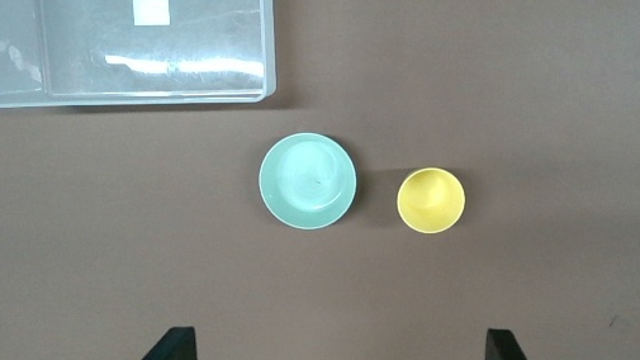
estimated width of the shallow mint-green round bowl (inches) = 4.9
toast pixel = not in the image
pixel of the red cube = no red cube in view
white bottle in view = no
